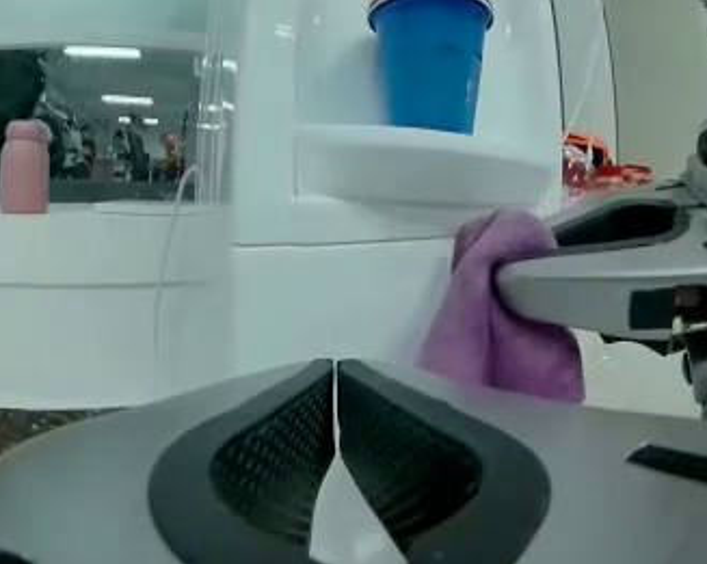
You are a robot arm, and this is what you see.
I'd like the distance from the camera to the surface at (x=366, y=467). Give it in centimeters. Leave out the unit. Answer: 10.3
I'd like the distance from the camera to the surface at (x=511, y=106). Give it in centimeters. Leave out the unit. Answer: 25.1
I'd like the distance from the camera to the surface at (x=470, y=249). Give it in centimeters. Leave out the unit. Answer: 16.0
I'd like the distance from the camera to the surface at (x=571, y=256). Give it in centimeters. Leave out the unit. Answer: 12.1
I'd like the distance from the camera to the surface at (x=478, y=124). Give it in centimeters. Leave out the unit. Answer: 23.6
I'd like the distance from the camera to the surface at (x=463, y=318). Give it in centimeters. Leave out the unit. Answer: 15.8
